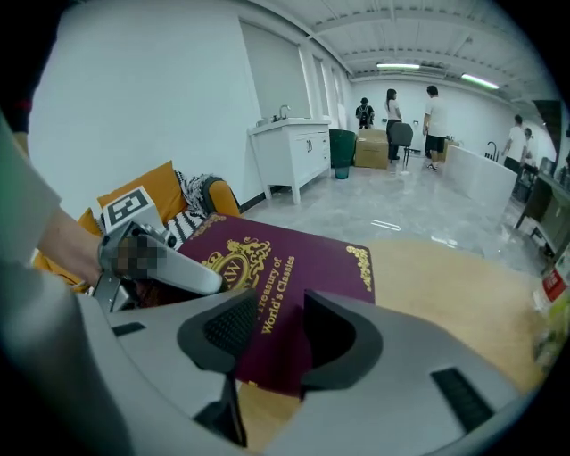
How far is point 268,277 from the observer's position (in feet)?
0.41

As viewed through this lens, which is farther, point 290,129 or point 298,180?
point 298,180

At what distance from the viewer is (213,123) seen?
0.90 m

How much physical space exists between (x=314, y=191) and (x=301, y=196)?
8.06 inches

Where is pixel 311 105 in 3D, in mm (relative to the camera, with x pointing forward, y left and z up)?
(2062, -536, 2412)

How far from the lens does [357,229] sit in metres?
0.91

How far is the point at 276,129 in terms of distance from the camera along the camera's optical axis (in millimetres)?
999

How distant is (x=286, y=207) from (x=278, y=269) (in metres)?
1.25

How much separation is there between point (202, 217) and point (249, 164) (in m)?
0.94

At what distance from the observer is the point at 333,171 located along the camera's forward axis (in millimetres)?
2044

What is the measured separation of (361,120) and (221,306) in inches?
188.66

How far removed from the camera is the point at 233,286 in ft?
0.39

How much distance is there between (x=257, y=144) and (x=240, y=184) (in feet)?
1.47

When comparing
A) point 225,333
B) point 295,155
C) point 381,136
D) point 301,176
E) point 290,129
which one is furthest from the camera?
point 381,136

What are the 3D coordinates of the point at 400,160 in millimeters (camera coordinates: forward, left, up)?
(2306, -2669, 1539)

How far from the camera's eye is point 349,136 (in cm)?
172.5

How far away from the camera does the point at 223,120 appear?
0.95 meters

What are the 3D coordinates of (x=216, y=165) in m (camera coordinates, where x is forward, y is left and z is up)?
(1.053, 0.614, 0.557)

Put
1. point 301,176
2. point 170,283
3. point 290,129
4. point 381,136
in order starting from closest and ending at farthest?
point 170,283 < point 290,129 < point 301,176 < point 381,136

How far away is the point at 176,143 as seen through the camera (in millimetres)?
739

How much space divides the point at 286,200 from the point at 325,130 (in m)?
1.04

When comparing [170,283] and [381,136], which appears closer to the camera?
[170,283]

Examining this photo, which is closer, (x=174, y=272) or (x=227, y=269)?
(x=174, y=272)
